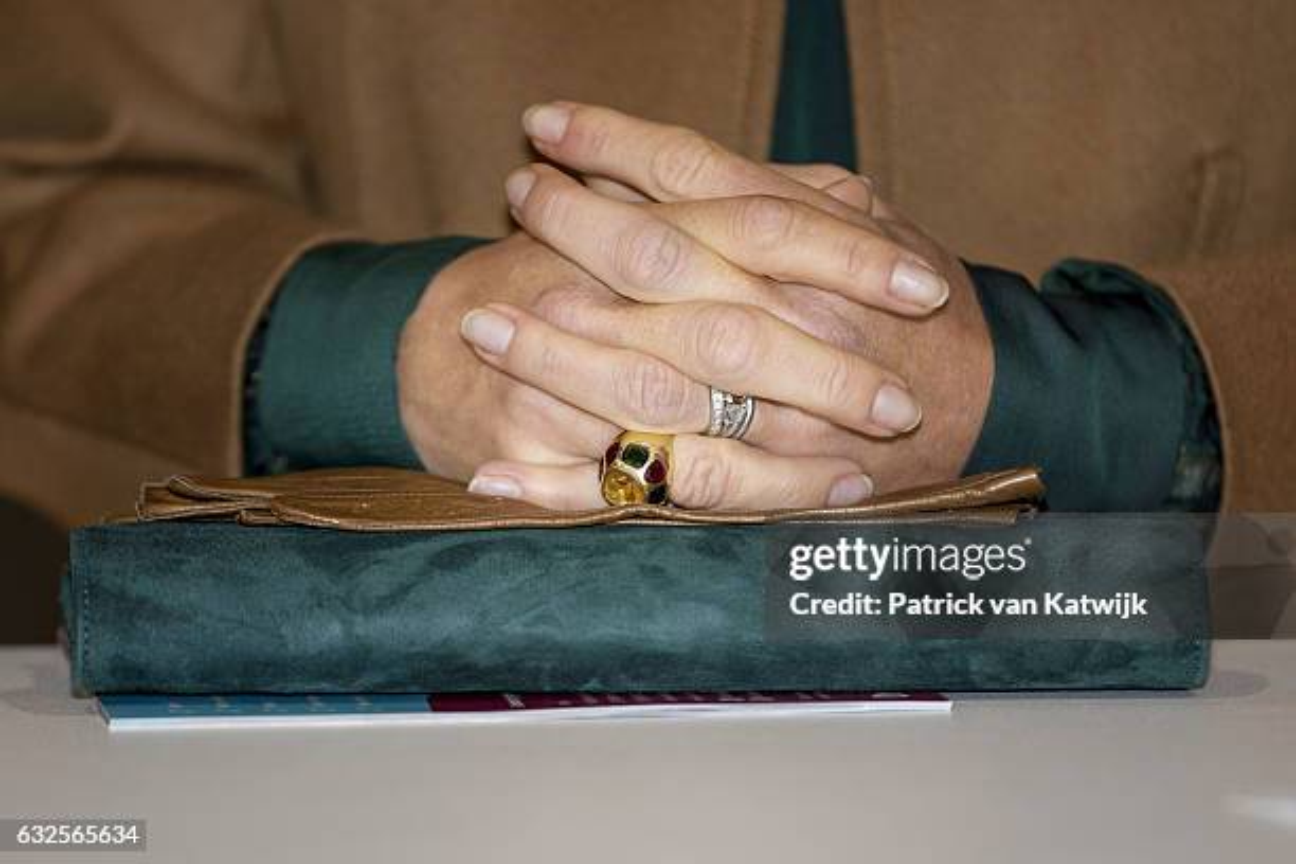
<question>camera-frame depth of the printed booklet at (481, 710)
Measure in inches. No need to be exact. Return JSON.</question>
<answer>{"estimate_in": 28}</answer>
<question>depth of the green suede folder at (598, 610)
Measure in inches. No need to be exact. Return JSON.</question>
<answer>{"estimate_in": 28}</answer>
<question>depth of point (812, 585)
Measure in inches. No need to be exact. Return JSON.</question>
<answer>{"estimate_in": 28}</answer>
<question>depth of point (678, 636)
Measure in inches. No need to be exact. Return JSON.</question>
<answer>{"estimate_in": 28}</answer>
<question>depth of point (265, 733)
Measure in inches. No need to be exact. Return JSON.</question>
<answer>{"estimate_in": 28}</answer>
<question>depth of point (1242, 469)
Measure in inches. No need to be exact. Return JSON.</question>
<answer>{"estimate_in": 36}</answer>
